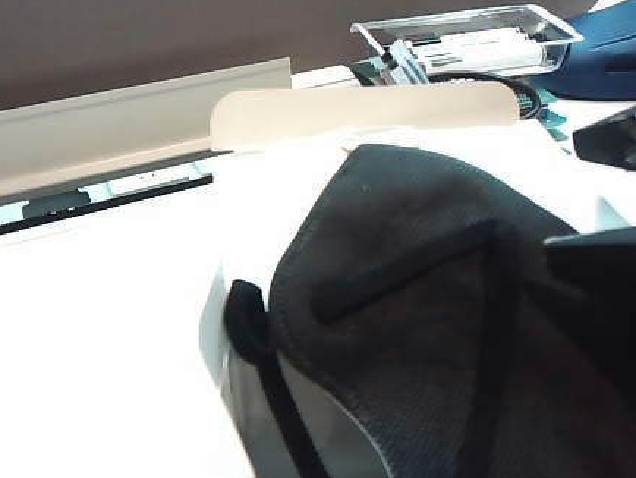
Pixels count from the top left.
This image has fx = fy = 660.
[INFO] depth reading for the black mask @ 474,359: 149 mm
[INFO] pixel 498,405 z distance from camera: 142 mm
[INFO] closer one (pixel 131,150, pixel 198,431): Pixel 198,431
[INFO] pixel 53,84 depth from viewpoint: 572 mm
[INFO] measured depth of pixel 503,153: 226 mm
[INFO] depth to pixel 197,293: 431 mm
